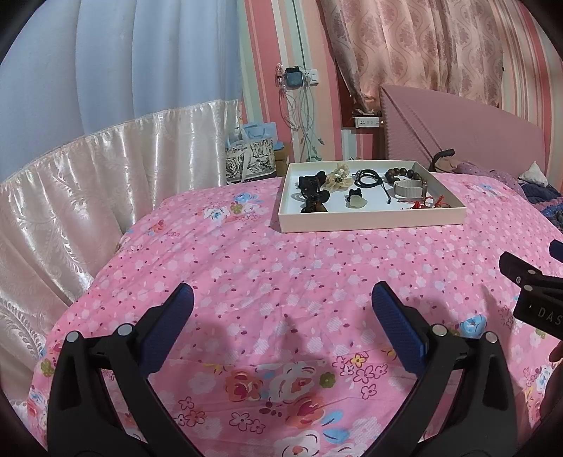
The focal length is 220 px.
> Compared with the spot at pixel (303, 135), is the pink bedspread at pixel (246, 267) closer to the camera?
Yes
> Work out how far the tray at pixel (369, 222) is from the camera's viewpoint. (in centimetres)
About 30.8 centimetres
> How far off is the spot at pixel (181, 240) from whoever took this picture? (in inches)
About 13.1 inches
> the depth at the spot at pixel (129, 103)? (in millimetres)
About 332 millimetres
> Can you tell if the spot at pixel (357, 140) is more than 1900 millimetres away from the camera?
No
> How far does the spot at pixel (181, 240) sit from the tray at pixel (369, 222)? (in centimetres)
About 30.1 centimetres
